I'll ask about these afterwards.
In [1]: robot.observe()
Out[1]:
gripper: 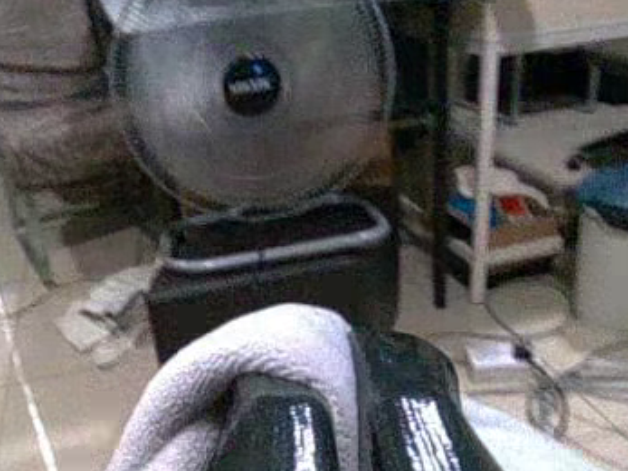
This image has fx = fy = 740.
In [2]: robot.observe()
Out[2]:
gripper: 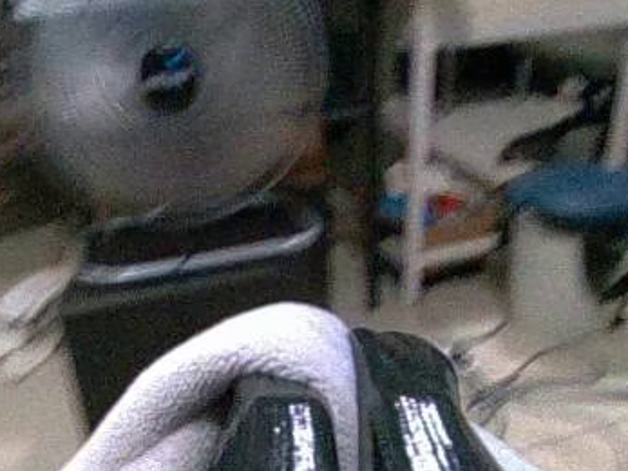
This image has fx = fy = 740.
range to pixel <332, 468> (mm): 67
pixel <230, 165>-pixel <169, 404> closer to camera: pixel <169, 404>
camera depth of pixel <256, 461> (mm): 67
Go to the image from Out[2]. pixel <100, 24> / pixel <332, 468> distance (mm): 1065
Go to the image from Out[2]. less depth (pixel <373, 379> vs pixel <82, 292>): pixel <373, 379>
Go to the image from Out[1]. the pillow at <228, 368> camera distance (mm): 87
